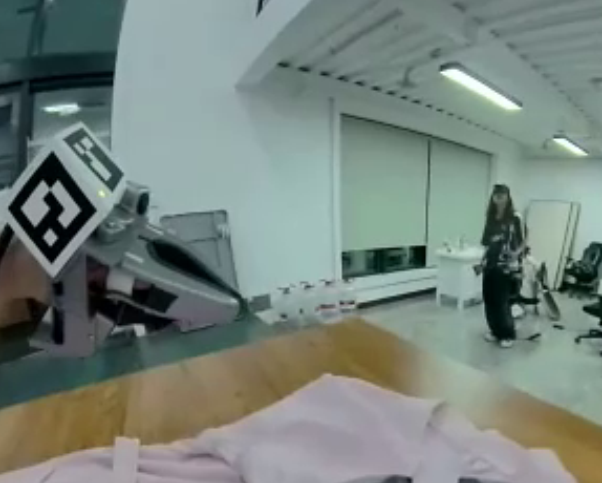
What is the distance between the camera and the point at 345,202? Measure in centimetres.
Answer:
432.5
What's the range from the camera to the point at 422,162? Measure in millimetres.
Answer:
4855
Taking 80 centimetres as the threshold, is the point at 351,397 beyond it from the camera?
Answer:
No
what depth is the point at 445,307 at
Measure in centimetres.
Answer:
404.4
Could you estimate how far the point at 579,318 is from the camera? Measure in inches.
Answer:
119.6
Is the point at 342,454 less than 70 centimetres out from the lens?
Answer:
Yes
